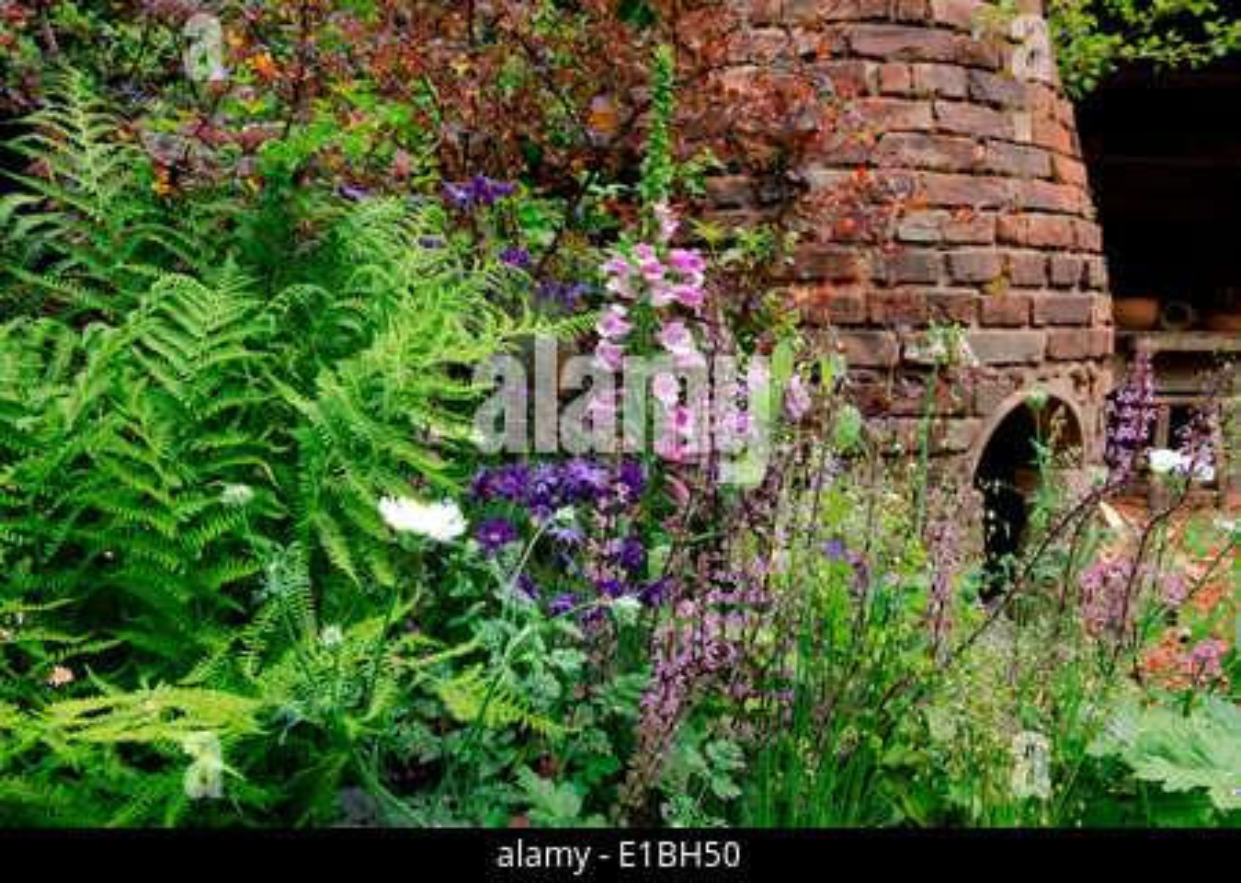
What depth does the camera see the green stem near (925, 451) at? Answer: Around 1.67 meters.
Checking: how far is the green stem near (925, 451) from the weathered brick near (903, 42)? Answer: Around 1.25 meters.
Say the depth of the purple flower cluster near (574, 536). Answer: Around 1.38 meters.
camera to the weathered brick near (903, 42) distance pls Answer: Around 2.59 meters.
Which sits closer to the camera, the white flower near (423, 517) or the spot at (861, 277), in this frame? Answer: The white flower near (423, 517).
